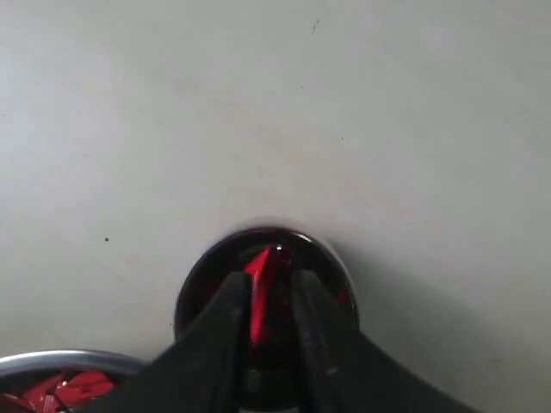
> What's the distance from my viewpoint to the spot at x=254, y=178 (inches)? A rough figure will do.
9 inches
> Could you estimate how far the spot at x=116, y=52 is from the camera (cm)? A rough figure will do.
24 centimeters
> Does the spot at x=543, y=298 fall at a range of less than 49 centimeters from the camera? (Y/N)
Y
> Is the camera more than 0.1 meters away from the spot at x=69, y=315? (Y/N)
Y
